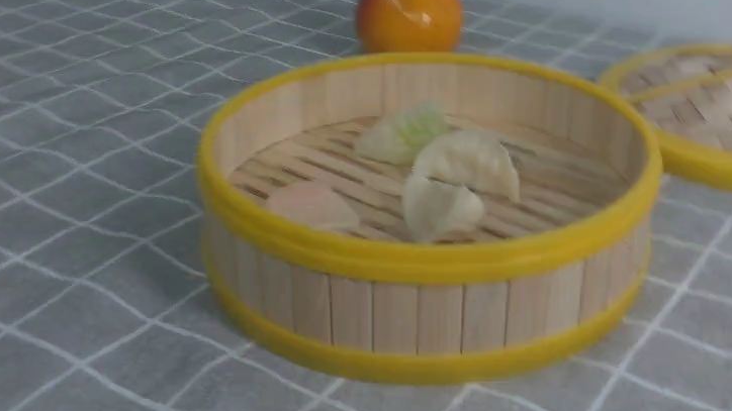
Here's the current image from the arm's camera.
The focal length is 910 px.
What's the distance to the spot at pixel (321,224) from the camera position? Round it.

I'd estimate 17 in.

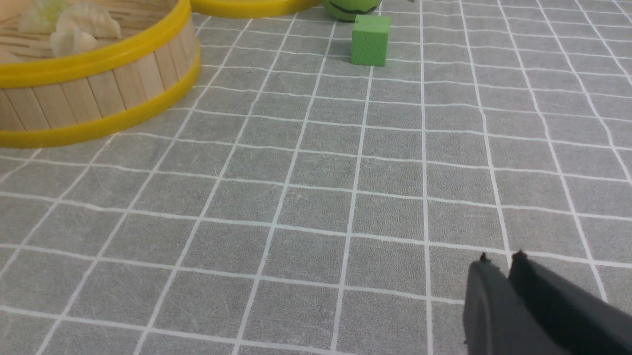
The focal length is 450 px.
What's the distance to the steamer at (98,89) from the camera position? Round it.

I'd estimate 13 in.

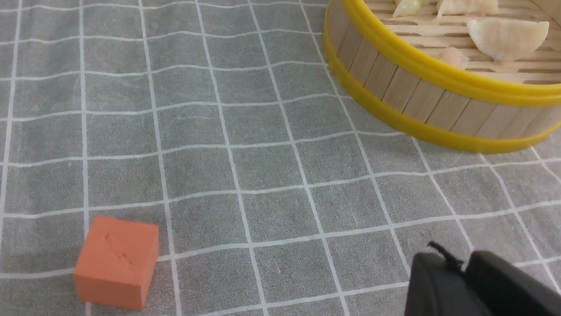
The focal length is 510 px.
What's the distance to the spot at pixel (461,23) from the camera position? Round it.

I'd estimate 18 in.

